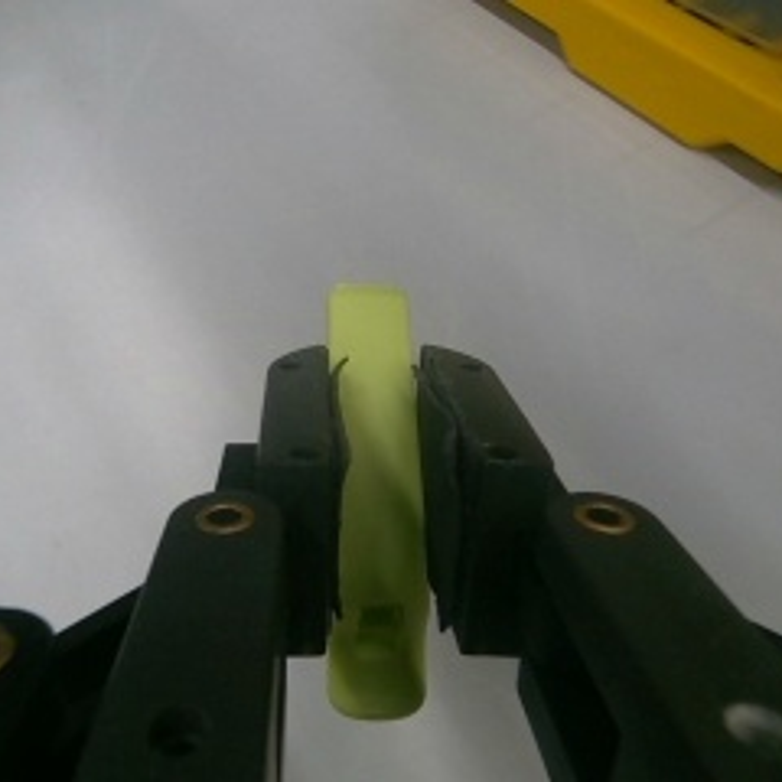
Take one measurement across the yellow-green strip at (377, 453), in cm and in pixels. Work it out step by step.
Actual size ~ 5.5 cm
Endpoints: (377, 288), (377, 718)
Size in the image = 718 - 288 = 430 px
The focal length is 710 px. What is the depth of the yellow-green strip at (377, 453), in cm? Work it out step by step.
Distance = focal length * actual size / size in the image = 710 * 5.5 / 430 = 9.1 cm
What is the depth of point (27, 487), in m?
0.156
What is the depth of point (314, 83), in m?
0.229
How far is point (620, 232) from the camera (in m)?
0.189
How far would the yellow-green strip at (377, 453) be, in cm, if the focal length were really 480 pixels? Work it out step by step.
Distance = focal length * actual size / size in the image = 480 * 5.5 / 430 = 6.1 cm
